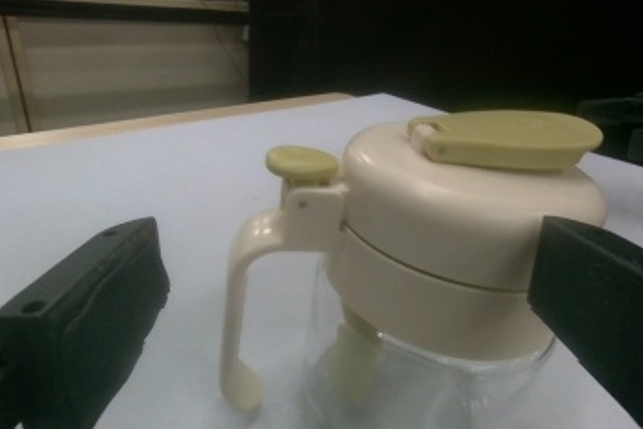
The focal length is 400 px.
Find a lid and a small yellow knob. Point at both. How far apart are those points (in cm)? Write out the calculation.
Lid: pixel (457, 178), depth ≈ 10.8 cm
Small yellow knob: pixel (305, 165), depth ≈ 11.4 cm
Offset across the image ≈ 4.1 cm
Depth offset = 11.4 - 10.8 = 0.6 cm
Total distance = sqrt(offset across the image^2 + depth offset^2) = sqrt(4.1^2 + 0.6^2) = 4.1 cm
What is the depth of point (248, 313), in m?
0.221
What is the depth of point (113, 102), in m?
1.488
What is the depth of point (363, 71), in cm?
119.0
